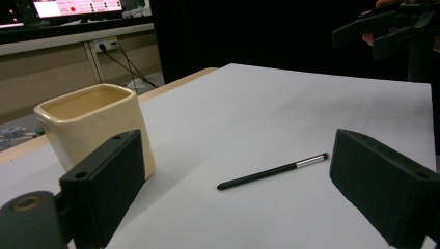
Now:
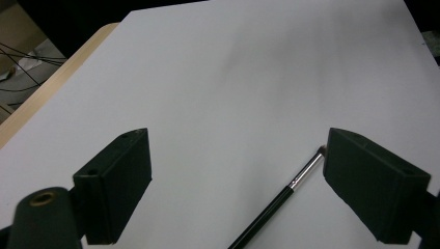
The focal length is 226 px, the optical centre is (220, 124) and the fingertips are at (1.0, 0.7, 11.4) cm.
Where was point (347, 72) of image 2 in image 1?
[366, 126]
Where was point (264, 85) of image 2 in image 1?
[303, 121]
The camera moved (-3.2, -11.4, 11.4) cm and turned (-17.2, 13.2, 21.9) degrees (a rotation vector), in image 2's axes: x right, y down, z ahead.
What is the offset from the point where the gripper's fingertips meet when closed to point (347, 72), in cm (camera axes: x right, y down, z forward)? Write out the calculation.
Match in image 1: (366, 126)
Lens distortion: small
Without the rotation = (366, 126) rotated by (17.2, -13.2, -21.9) degrees = (288, 17)
Disparity in x = 288 - 347 = -59 px
Pixels from centre = 288 - 220 = 68 px
Depth = (focal length * move right - pixels from centre * move ahead) / disparity = (226 * (-3.2) - 68 * 11.4) / (-59) = (-723.2 - 775.2) / (-59) = -1498.4 / (-59) = 25.4 cm
Right of the camera ~ 14.4 cm
Down from the camera ~ -6.0 cm
Offset = (right, down, depth) - fingertips = (14.4, -6.0, 25.4) - (1.0, 0.7, 11.4) = (13.4, -6.7, 14.0) cm
Is that point where the fingertips would close? no
